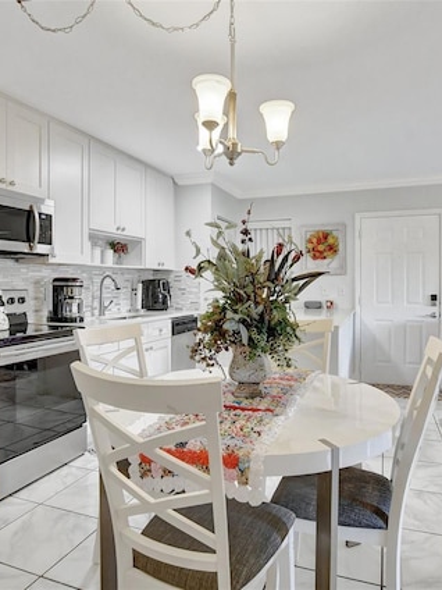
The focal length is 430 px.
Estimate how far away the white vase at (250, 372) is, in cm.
162.1
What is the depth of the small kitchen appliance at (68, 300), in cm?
326.8
